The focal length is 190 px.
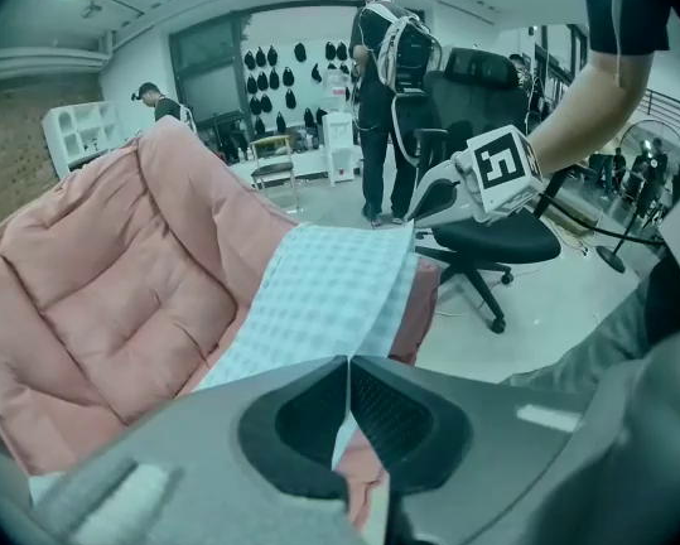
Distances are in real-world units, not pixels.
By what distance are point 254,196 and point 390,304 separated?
0.309 metres

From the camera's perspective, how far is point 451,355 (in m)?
0.692

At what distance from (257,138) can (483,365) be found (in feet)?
10.712

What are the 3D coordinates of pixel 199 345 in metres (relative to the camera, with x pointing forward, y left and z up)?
(0.342, 0.298, -0.159)

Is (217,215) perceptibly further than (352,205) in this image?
No

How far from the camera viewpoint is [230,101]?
68.35 inches

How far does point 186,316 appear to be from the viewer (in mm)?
331

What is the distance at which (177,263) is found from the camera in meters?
0.333

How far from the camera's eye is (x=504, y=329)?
2.312 ft

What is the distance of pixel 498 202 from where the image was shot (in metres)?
0.161

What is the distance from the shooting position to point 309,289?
22.6 cm

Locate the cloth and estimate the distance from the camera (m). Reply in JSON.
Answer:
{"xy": [314, 299], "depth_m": 0.217}

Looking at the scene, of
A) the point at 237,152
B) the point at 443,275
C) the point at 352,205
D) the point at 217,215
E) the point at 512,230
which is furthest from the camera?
the point at 237,152

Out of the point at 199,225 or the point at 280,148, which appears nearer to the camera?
the point at 199,225

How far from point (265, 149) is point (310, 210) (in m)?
1.354

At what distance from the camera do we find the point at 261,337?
8.36 inches

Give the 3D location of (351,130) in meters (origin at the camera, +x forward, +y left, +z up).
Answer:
(1.856, -0.126, 1.643)

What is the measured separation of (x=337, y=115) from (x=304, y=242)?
222.7 cm
